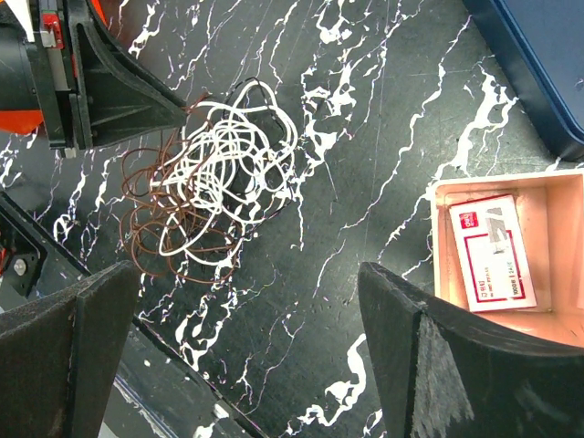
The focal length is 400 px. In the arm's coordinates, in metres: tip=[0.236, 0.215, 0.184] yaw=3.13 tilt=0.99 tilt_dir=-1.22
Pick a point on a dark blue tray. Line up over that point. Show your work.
Dark blue tray: at (570, 46)
Where the gripper would land: (359, 249)
Gap right in the picture: about 0.132 m
Gap up in the picture: about 0.127 m
Picture right, in the arm's axes = (cos(yaw), sin(yaw)) = (cos(3.13), sin(3.13)) = (-1.000, 0.012)
Picture up, in the arm's axes = (-sin(yaw), cos(yaw)) = (-0.012, -1.000)
Move = gap right * picture right + gap up * picture up = 0.132 * (-1.000, 0.012) + 0.127 * (-0.012, -1.000) = (-0.134, -0.125) m
New position = tip + move = (0.236, 0.215) + (-0.134, -0.125) = (0.102, 0.090) m
Length of the move = sqrt((-0.134)^2 + (-0.125)^2) = 0.183 m
Already lined up (within 0.02 m)? 0.183 >= 0.02, so no
